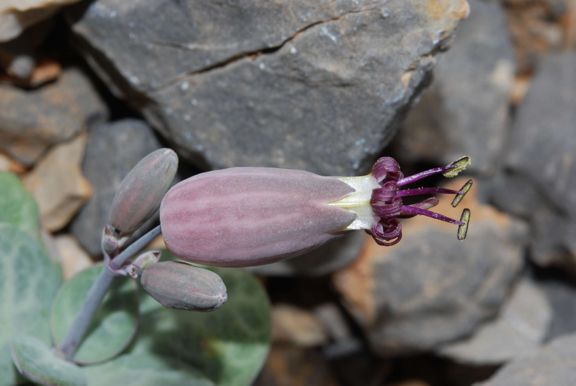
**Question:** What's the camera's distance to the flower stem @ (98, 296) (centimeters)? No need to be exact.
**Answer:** 7 centimeters

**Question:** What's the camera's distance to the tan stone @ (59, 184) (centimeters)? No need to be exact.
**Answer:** 9 centimeters

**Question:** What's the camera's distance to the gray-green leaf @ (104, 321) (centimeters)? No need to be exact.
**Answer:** 8 centimeters

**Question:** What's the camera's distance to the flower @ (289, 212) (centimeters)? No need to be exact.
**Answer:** 6 centimeters

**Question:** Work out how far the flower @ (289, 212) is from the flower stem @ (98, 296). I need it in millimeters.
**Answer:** 22 millimeters

